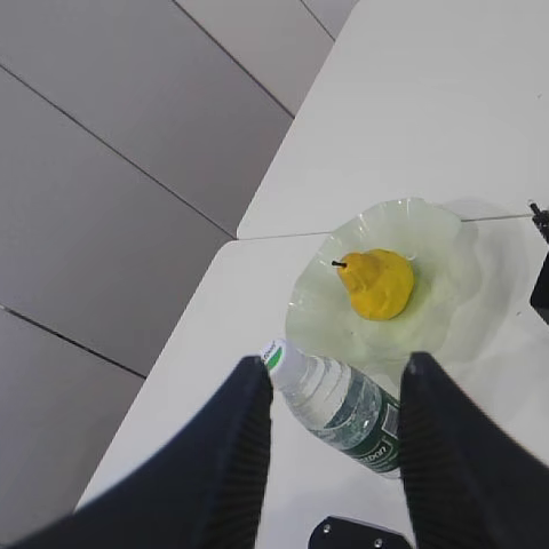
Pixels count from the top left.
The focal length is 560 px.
I want a half-size crop that includes the yellow pear. Which half do I discard, right or left?

Left

If detections are sorted by top-left-origin y in ascending order, which comes first, the bottle at (339, 405) or the yellow pear?

The yellow pear

To look directly at the yellow pear, should a person sharing the camera's viewpoint turn left or right?

Right

